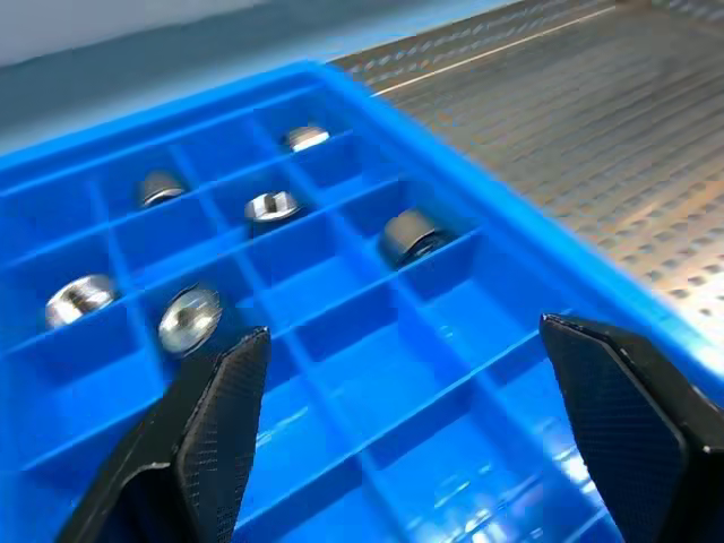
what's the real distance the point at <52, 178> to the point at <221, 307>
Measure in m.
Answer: I'd say 0.134 metres.
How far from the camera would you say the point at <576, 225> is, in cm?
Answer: The point at <576, 225> sits about 27.2 centimetres away.
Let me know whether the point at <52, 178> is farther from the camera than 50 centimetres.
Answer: No.
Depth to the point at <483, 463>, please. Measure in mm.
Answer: I'd say 178 millimetres.
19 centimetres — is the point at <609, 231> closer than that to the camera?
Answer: No.
